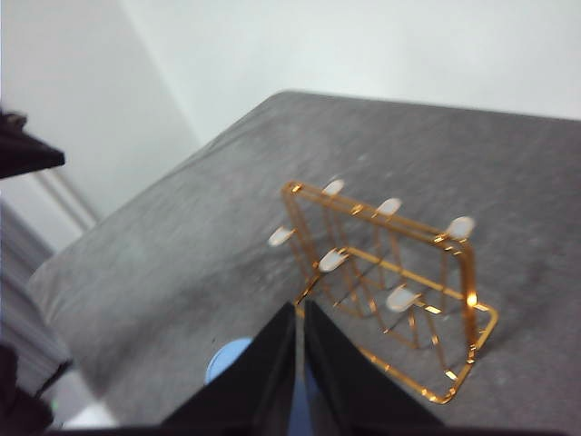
1. Based on this photo, what's the distance between point (411, 98) and the cupholder at pixel (390, 272)?
About 46.4 cm
2. Depth reading at the cupholder at pixel (390, 272)?
About 55.7 cm
3. distance camera point (142, 164)
About 146.4 cm
4. i need the depth for point (113, 254)
About 79.1 cm
5. Which is nearer to us in this shot, point (172, 24) or point (515, 285)?
Point (515, 285)
6. Tell me the distance from the camera to point (148, 43).
About 138.4 cm
7. Give me the depth of point (277, 32).
About 99.2 cm
8. If I drew a straight line from point (515, 285) to point (148, 43), how long would it be?
About 135.0 cm
